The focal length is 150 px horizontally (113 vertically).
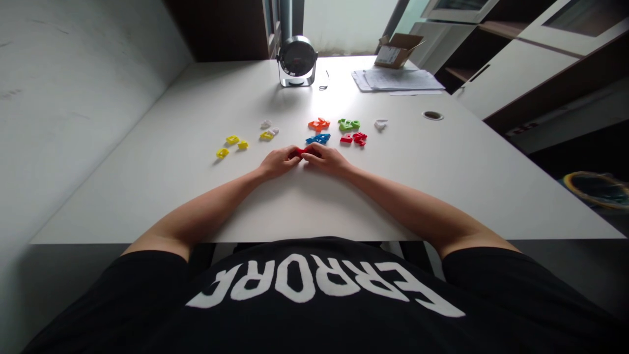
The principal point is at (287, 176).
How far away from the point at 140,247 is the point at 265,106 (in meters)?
0.648

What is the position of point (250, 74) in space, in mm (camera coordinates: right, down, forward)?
(-183, -678, 768)

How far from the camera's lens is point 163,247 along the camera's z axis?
0.239m

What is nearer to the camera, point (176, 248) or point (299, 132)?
point (176, 248)

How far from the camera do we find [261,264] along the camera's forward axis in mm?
258

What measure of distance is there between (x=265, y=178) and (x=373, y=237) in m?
0.279

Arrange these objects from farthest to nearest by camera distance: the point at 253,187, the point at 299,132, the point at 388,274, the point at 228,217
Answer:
the point at 299,132, the point at 253,187, the point at 228,217, the point at 388,274

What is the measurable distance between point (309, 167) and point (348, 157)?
12.5cm

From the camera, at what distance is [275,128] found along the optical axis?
502mm

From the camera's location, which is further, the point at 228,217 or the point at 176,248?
the point at 228,217

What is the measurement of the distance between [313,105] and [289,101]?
10.5cm

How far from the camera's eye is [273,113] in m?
0.574

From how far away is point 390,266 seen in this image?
247 millimetres

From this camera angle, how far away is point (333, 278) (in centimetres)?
19.4

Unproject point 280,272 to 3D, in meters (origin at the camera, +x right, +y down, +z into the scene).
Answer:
(-0.010, 0.192, 0.230)

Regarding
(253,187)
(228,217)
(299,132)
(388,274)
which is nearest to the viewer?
(388,274)

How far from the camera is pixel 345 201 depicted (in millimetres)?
350

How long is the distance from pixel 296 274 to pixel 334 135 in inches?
18.88

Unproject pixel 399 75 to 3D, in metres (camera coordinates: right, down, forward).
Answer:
(0.503, -0.597, 0.688)

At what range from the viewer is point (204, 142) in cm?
49.8

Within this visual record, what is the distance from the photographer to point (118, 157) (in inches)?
18.65

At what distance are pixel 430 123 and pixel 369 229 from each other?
521 mm
